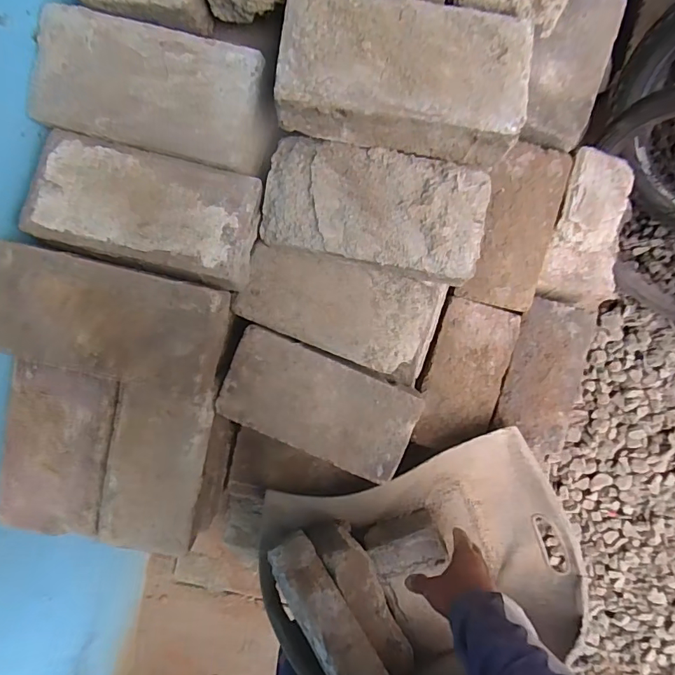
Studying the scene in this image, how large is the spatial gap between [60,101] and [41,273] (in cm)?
16.0

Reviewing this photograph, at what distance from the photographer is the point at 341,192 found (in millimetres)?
429

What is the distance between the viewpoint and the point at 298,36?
37.7 centimetres

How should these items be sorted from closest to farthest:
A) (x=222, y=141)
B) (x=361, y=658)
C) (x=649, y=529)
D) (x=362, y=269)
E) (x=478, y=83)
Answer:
(x=478, y=83) → (x=222, y=141) → (x=362, y=269) → (x=361, y=658) → (x=649, y=529)

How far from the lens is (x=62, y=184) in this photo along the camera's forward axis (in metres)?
0.440

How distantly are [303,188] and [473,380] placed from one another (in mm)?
354

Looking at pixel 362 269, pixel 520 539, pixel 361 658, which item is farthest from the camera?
pixel 520 539

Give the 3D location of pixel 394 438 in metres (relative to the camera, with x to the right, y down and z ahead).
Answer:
(0.061, 0.109, 0.500)

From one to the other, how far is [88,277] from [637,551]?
1194 millimetres

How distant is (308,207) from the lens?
437 millimetres

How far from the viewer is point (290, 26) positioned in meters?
0.380

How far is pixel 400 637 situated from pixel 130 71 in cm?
72.8

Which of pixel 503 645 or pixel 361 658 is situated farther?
pixel 361 658

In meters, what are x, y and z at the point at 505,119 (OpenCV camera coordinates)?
(0.139, -0.180, 0.382)

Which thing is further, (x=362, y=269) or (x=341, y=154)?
(x=362, y=269)

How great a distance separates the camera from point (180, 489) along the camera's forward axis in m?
0.518

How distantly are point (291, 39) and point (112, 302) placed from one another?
0.275 meters

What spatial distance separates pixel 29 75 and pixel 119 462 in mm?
394

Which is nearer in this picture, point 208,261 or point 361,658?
point 208,261

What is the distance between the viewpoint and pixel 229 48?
41.7 centimetres

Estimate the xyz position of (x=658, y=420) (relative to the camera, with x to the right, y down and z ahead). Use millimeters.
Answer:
(696, 181, 993)

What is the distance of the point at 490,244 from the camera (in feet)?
1.989

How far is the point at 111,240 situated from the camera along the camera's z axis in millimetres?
437
